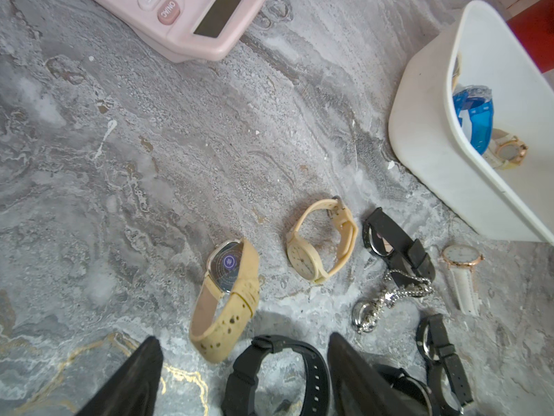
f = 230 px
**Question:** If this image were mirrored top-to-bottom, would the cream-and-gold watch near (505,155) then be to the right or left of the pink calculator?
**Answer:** Right.

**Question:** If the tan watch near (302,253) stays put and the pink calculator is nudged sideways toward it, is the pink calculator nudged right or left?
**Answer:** Right.

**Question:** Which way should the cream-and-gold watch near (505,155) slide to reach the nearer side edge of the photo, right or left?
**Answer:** Right.

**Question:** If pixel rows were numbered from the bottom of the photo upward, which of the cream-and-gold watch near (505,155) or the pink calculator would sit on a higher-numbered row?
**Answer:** The pink calculator.

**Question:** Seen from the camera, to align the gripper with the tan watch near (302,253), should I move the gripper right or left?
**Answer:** Right.

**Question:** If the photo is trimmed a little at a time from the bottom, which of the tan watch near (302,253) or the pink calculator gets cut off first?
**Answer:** The tan watch.

